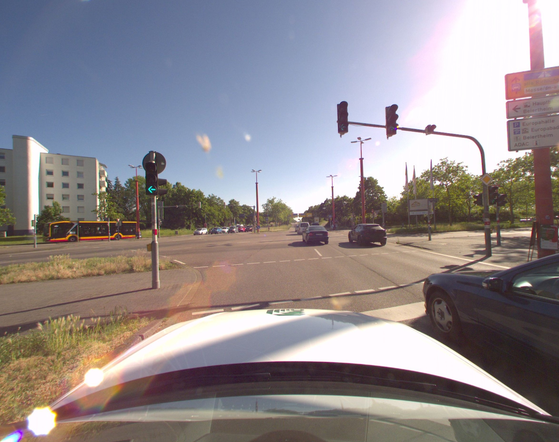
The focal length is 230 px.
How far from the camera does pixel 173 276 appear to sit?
24.1ft

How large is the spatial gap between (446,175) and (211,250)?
34.7 metres

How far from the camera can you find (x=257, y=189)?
47540 mm

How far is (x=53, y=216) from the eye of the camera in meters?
44.1

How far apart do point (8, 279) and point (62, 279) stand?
4.79 ft

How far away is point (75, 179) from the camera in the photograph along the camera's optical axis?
5551 cm

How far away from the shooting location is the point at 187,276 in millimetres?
7410

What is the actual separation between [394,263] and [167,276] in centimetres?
817

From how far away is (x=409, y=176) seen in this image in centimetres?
3323

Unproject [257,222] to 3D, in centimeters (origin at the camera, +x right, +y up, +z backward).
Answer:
(-444, -41, -4748)

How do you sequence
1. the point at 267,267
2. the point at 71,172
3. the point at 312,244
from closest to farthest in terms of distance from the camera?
1. the point at 267,267
2. the point at 312,244
3. the point at 71,172

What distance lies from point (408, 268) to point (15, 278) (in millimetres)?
12846

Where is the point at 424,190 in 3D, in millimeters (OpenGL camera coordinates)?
(35735, 7328, -56407)

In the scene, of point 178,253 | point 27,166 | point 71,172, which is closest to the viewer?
point 178,253

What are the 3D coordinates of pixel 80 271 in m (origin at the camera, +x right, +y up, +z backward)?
(-6.95, -1.74, -8.15)

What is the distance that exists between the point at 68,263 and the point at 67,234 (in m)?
35.7

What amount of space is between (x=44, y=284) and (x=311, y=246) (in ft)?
42.6

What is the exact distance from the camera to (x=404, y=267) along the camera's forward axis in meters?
8.01

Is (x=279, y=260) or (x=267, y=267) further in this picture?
(x=279, y=260)

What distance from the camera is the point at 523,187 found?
128 ft

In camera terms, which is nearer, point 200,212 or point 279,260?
point 279,260

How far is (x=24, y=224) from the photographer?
48.1 metres

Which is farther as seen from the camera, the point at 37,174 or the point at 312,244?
the point at 37,174
